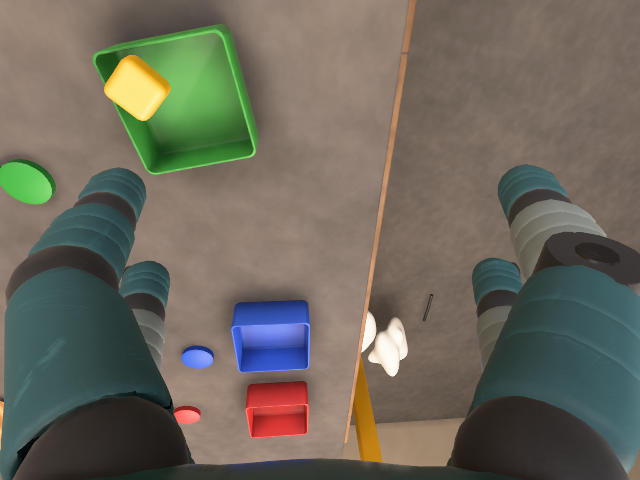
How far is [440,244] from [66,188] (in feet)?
4.982

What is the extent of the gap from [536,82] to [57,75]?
4.716ft

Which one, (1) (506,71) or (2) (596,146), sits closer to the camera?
(1) (506,71)

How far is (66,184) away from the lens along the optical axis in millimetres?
469

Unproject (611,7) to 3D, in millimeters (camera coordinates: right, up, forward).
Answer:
(946, 755, 1153)

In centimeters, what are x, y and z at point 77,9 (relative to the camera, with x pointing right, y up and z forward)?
(-24.6, 23.4, 36.0)

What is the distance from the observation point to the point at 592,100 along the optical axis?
1.331 m

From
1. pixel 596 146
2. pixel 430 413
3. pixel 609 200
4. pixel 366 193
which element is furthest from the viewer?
pixel 430 413

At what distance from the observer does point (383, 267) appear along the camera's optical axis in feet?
5.719

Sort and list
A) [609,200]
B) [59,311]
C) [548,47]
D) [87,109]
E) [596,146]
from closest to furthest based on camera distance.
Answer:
[59,311]
[87,109]
[548,47]
[596,146]
[609,200]

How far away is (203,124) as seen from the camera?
43.4 centimetres

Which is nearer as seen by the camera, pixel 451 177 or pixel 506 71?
pixel 506 71

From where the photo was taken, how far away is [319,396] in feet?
2.694

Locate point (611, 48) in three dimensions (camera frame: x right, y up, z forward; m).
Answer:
(1.007, 0.662, 1.228)

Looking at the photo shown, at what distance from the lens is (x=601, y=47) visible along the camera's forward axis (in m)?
1.223

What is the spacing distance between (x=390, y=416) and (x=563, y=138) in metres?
2.136

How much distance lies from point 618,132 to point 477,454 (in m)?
1.862

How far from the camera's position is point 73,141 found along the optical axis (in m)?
0.437

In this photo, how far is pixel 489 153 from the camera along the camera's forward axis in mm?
1426

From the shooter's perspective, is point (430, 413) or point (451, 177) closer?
point (451, 177)

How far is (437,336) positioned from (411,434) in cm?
99.8

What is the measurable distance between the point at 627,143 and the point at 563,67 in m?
0.491

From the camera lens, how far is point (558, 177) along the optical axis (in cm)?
151.8
